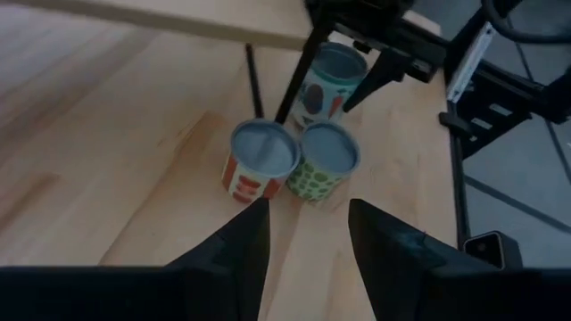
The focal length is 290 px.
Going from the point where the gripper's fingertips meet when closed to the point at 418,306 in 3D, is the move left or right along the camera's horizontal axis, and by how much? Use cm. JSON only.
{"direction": "right", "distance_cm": 1.8}

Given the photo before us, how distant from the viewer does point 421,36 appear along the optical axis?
0.913ft

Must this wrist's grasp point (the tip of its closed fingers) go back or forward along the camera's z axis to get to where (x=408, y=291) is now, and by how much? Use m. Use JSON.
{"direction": "back", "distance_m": 0.044}

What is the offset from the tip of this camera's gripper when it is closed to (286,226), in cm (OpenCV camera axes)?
(-1.1, 4.2, 17.3)

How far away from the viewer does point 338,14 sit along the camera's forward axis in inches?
8.23

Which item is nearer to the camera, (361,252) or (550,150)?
(361,252)

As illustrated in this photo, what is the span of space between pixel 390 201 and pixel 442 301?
12.09 inches

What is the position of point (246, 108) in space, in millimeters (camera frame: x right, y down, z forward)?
(-49, -67, 349)

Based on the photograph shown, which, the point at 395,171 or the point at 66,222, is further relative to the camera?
the point at 395,171

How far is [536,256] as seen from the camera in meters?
1.482

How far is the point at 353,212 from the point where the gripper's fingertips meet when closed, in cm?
1.7

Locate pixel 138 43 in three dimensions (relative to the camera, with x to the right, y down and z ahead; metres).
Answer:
(-0.181, -0.146, 0.348)

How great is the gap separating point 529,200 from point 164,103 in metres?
2.150

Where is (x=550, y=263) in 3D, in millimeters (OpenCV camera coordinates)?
(1364, 519, 1483)

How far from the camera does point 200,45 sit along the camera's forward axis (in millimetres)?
382

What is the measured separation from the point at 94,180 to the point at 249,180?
132mm

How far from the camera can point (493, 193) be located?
165.3 cm

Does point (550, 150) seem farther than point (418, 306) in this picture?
Yes

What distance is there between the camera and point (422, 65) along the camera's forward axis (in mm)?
283

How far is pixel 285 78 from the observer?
40.4cm

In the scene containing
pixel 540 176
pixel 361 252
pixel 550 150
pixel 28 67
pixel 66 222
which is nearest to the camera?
pixel 361 252

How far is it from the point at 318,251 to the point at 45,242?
0.722 ft

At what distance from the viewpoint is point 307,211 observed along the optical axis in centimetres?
30.0

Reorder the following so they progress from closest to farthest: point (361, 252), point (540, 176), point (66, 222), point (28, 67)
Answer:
point (361, 252) → point (66, 222) → point (28, 67) → point (540, 176)

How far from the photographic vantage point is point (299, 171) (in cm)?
28.4

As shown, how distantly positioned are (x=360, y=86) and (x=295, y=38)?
4.79 inches

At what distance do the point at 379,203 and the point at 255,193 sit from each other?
0.157 metres
